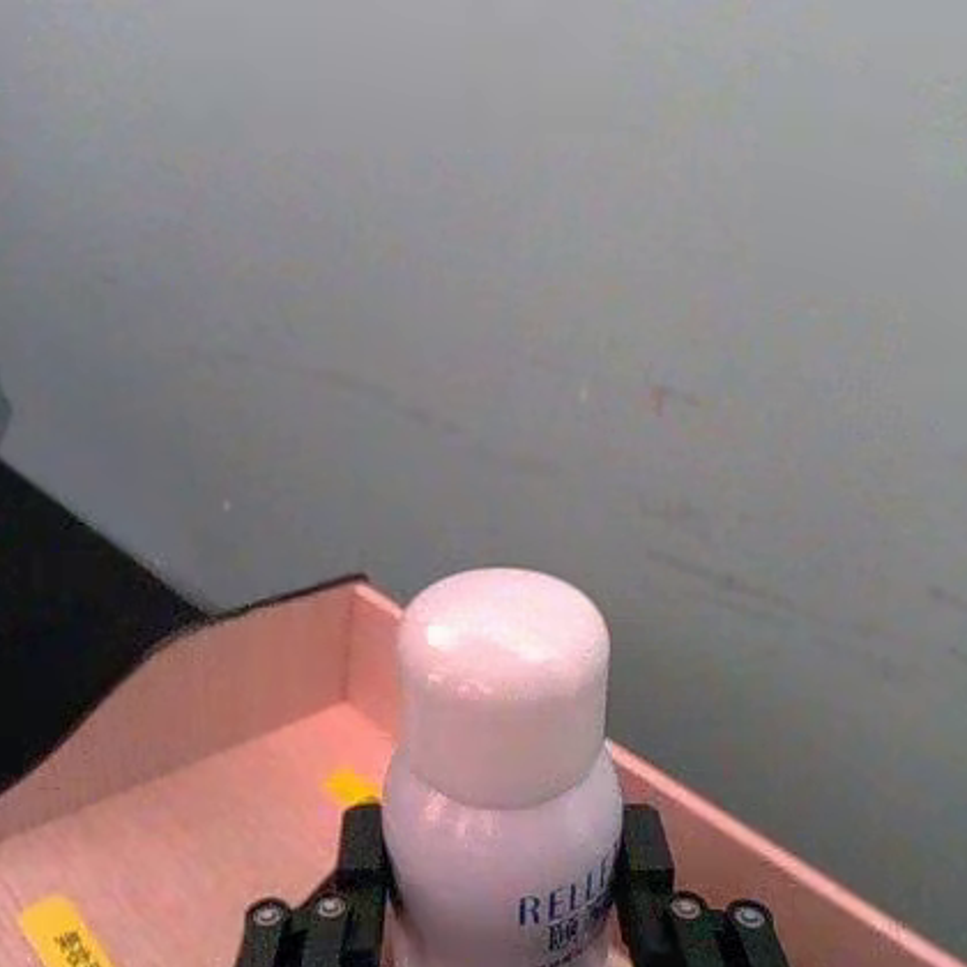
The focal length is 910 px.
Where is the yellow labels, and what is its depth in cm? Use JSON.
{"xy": [77, 963], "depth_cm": 24.4}
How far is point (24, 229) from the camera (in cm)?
63.1
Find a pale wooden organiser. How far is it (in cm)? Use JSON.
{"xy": [189, 691], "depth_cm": 31.0}
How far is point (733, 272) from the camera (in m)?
0.293
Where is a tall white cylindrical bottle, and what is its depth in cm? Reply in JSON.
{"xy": [500, 853], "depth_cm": 13.4}
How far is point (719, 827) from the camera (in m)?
0.244
